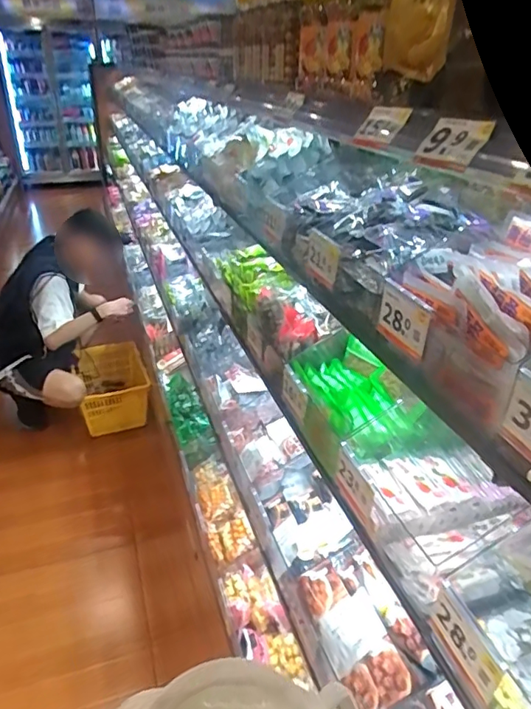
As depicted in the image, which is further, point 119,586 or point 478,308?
point 119,586

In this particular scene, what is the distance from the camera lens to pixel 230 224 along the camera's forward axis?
2.10m

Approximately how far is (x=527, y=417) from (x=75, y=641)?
1.73 m

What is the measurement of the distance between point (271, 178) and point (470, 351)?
3.641ft

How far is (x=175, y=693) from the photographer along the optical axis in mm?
293

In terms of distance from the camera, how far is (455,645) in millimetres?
507

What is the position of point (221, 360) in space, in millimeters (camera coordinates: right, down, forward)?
(-132, 17, 1566)

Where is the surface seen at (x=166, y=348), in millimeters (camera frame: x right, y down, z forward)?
(-477, -27, 2512)

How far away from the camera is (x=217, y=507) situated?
1.35 meters

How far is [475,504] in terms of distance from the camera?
0.70 metres

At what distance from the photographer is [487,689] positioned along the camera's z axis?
1.545ft

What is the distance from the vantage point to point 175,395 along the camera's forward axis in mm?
2012

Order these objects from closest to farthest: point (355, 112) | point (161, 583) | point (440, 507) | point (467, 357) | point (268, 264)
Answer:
point (467, 357) < point (440, 507) < point (355, 112) < point (268, 264) < point (161, 583)

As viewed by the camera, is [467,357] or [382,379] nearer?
[467,357]

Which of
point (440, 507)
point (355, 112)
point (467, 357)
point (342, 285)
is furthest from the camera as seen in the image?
point (355, 112)

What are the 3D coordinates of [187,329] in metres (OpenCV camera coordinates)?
(-0.278, -0.088, 1.868)

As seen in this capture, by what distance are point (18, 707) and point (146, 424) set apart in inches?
61.01

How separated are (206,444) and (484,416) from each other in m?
1.19

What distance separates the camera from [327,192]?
3.621 feet

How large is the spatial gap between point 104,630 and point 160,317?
158.9 cm

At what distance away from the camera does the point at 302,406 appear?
0.89 m

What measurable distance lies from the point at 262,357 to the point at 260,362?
11 mm

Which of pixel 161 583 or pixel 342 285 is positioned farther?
pixel 161 583
